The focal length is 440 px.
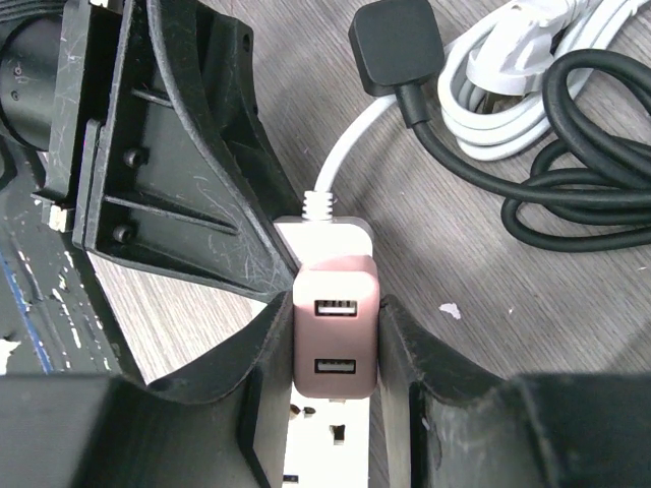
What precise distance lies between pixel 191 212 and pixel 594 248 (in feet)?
0.540

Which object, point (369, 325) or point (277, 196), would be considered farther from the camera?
point (277, 196)

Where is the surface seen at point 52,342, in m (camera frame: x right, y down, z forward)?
(-0.197, 0.071, 0.323)

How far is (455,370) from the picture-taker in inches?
3.12

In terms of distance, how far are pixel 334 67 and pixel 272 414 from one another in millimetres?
202

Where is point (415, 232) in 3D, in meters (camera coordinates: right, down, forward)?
(0.045, -0.006, 0.219)

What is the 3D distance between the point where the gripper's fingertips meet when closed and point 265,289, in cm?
3.3

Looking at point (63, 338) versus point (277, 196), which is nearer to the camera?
point (277, 196)

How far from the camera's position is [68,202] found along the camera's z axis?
166 mm

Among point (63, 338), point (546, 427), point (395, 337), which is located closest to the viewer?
point (546, 427)

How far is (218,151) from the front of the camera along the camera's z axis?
0.158m

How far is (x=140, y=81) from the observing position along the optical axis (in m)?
0.153

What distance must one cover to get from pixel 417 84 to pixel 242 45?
7.9cm

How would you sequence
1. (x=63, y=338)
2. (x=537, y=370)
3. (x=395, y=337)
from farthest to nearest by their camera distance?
(x=63, y=338)
(x=537, y=370)
(x=395, y=337)

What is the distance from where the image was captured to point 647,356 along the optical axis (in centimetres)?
17.4

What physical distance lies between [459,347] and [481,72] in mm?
123

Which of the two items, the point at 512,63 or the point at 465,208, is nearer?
the point at 512,63

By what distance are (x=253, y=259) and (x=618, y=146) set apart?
0.477 feet

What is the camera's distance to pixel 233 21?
7.57 inches

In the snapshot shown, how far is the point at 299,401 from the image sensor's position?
159 millimetres

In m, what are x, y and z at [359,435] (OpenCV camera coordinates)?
(0.013, 0.070, 0.160)

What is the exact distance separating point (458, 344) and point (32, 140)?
0.207m

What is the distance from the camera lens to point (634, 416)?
1.18 inches

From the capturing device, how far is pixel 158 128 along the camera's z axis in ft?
0.530

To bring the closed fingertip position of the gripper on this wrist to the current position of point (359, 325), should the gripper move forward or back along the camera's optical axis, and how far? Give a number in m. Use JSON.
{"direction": "back", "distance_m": 0.021}

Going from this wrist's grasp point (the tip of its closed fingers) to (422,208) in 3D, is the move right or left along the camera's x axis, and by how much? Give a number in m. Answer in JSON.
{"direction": "right", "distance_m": 0.045}

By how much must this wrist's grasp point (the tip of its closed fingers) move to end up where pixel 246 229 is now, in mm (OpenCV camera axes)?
(-33, -25, 16)
